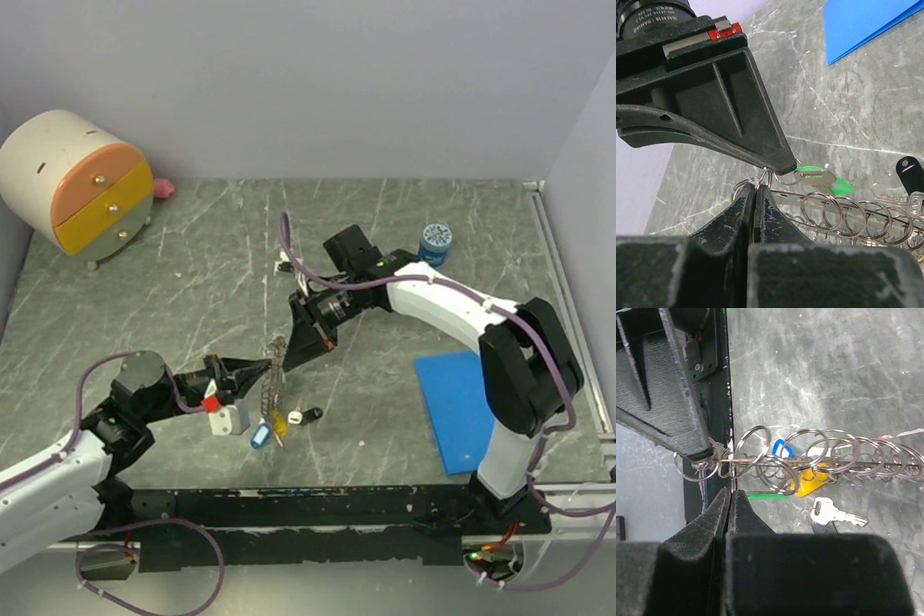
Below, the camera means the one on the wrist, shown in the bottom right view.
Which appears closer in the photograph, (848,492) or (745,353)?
(848,492)

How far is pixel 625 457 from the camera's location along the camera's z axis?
0.60 m

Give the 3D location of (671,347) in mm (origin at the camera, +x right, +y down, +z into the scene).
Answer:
(-50, -58, 136)

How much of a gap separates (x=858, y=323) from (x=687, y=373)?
0.19 metres

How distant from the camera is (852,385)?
0.26m

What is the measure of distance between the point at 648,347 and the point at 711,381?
0.27 meters

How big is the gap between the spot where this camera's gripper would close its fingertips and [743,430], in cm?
21.2

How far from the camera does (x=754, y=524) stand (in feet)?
0.31

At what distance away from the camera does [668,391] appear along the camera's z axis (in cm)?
13.5

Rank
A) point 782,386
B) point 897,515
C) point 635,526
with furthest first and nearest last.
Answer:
point 635,526
point 782,386
point 897,515

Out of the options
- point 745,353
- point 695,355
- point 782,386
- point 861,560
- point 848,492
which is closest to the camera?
point 861,560

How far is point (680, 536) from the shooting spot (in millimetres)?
81

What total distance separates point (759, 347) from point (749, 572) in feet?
1.14

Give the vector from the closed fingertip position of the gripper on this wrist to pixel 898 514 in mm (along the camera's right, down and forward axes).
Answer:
(120, 23, 81)

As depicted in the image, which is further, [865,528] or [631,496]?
[631,496]

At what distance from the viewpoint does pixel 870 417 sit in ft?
0.81

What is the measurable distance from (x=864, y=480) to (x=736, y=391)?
203mm

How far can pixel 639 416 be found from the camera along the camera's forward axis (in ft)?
0.43

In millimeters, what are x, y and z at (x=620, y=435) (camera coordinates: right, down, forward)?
(-352, -61, 625)

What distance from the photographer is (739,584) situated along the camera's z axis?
0.03 meters

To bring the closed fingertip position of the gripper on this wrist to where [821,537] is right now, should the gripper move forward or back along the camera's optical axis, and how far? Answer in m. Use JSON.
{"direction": "back", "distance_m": 0.113}

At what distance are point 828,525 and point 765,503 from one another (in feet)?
0.28

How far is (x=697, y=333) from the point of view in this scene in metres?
0.41

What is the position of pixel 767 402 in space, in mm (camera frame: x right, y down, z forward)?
(-3, -70, 327)

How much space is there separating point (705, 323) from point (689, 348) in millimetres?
50

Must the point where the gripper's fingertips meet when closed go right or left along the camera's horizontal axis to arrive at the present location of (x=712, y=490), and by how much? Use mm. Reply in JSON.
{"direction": "left", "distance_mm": 61}

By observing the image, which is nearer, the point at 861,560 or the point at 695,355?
the point at 861,560
